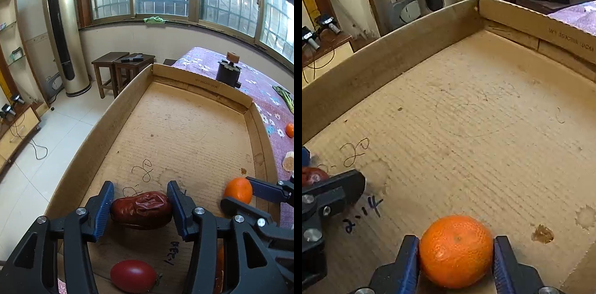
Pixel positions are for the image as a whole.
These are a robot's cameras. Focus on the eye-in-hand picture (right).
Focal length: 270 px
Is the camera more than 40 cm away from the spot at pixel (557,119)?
no
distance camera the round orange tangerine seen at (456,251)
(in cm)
roughly 10.0 cm
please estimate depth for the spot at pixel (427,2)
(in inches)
roughly 65.2 in
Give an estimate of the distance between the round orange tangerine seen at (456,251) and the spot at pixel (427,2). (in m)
roughly 1.869 m
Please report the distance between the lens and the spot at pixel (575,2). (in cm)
roughly 104.1 cm
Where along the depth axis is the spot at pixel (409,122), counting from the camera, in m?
roughly 0.186 m
